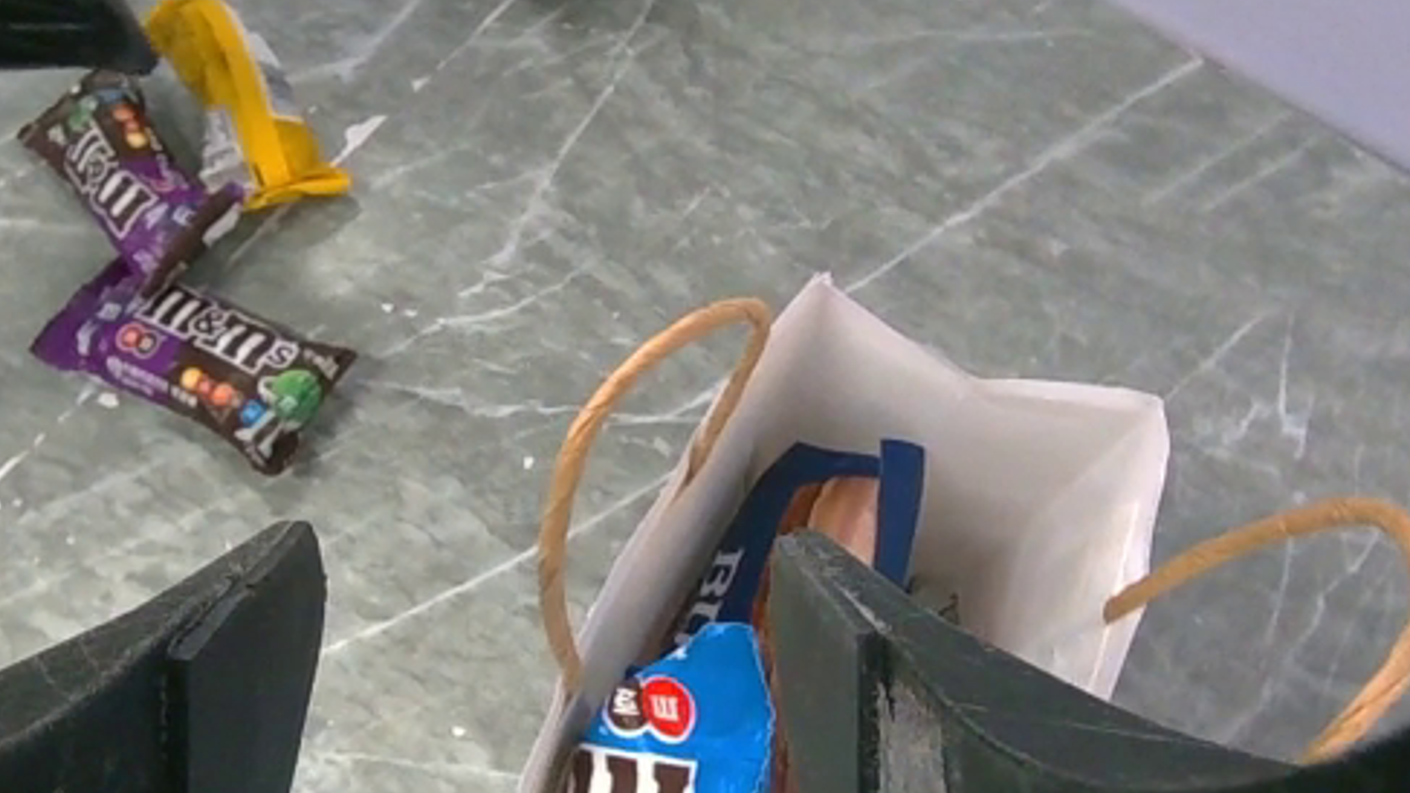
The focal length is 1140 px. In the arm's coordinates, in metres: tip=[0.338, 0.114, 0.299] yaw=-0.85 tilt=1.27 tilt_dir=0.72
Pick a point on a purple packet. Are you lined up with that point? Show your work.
Purple packet: pixel (157, 215)
Spot straight below the gripper: (575, 629)
Gap right in the image ≈ -0.176 m
Gap up in the image ≈ 0.208 m
Image right, in the arm's axes = (cos(yaw), sin(yaw)) = (cos(-0.85), sin(-0.85)) = (0.660, -0.751)
Image up, in the arm's axes = (-sin(yaw), cos(yaw)) = (0.751, 0.660)
Move = gap right * image right + gap up * image up = -0.176 * (0.660, -0.751) + 0.208 * (0.751, 0.660) = (0.040, 0.269) m
Target = tip + move = (0.338, 0.114) + (0.040, 0.269) = (0.378, 0.383) m
Distance to move = sqrt(0.040^2 + 0.269^2) = 0.272 m
Lined up (within 0.02 m)? 0.272 >= 0.02, so no
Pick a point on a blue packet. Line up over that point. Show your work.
Blue packet: pixel (667, 771)
Spot straight below the gripper: (575, 629)
Gap right in the image ≈ 0.018 m
Gap up in the image ≈ -0.022 m
Image right, in the arm's axes = (cos(yaw), sin(yaw)) = (cos(-0.85), sin(-0.85)) = (0.660, -0.751)
Image up, in the arm's axes = (-sin(yaw), cos(yaw)) = (0.751, 0.660)
Move = gap right * image right + gap up * image up = 0.018 * (0.660, -0.751) + (-0.022) * (0.751, 0.660) = (-0.005, -0.028) m
Target = tip + move = (0.338, 0.114) + (-0.005, -0.028) = (0.333, 0.086) m
Distance to move = sqrt((-0.005)^2 + (-0.028)^2) = 0.028 m
Lined up before moving (within 0.02 m)? 0.028 >= 0.02, so no
